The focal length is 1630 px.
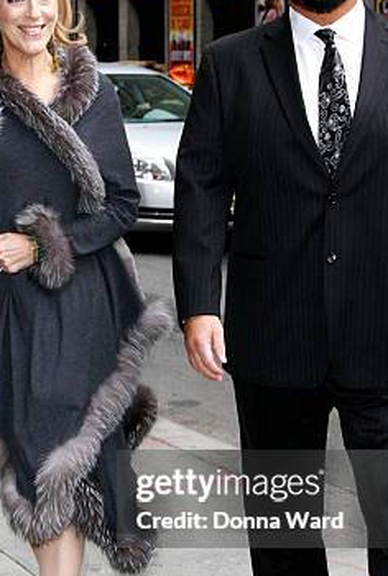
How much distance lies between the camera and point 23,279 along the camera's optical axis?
4009 mm

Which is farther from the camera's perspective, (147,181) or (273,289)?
(147,181)

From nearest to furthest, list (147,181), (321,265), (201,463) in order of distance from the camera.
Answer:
(321,265), (201,463), (147,181)

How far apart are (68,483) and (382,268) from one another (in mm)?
921

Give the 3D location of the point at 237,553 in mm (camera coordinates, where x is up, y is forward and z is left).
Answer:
(-873, 5315, -143)

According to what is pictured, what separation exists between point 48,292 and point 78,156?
343mm

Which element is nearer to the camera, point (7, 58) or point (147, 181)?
point (7, 58)

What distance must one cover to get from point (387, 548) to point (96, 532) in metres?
0.75

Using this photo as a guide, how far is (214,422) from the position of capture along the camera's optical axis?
25.4 ft

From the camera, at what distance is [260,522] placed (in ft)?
13.5

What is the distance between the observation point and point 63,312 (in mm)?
4011

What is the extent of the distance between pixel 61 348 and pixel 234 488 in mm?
2441

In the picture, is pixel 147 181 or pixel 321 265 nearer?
pixel 321 265

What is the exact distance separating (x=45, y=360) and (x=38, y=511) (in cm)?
37

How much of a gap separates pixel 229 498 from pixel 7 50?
2.50 meters

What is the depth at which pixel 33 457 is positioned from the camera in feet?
13.1

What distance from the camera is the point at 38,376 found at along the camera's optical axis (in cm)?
396

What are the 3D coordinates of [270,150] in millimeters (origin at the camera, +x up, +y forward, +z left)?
(325, 3844, -180)

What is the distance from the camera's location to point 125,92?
15.4 m

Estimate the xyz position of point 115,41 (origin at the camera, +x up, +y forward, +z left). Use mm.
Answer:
(4865, 32264, 1541)

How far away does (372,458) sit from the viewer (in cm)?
378

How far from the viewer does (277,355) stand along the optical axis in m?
3.89

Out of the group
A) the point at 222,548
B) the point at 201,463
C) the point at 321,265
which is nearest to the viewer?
the point at 321,265
